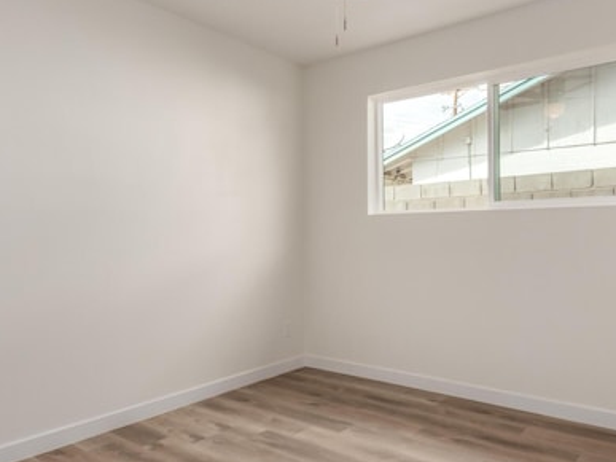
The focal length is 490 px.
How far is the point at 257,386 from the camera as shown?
375 centimetres

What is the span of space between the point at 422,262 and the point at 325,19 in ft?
5.97

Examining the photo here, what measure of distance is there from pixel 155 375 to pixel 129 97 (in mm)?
1738

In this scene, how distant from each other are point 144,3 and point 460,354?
3092 millimetres

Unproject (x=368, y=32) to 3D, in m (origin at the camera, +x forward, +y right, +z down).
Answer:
(3.51, 0.45, -1.43)

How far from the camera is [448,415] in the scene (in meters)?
3.02

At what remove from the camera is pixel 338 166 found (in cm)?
406

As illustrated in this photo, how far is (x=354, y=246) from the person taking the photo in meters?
3.95

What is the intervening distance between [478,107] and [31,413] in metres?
3.28

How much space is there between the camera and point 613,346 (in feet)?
8.80

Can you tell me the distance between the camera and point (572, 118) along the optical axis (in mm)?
2936

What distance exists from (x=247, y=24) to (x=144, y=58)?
2.51 feet

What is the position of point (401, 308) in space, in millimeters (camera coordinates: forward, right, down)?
(3648, 717, 583)

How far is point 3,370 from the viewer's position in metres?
2.55

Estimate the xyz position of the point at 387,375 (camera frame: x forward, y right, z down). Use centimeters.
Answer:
(372, 62, 111)

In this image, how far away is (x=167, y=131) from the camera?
328cm

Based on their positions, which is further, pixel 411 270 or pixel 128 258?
pixel 411 270

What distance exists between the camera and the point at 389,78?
12.2 ft

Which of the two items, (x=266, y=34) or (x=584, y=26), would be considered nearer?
(x=584, y=26)

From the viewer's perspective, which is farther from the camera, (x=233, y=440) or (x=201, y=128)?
(x=201, y=128)

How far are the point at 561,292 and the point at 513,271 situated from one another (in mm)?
312

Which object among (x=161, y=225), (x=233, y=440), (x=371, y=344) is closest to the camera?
(x=233, y=440)

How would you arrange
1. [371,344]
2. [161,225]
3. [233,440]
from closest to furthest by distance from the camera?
1. [233,440]
2. [161,225]
3. [371,344]
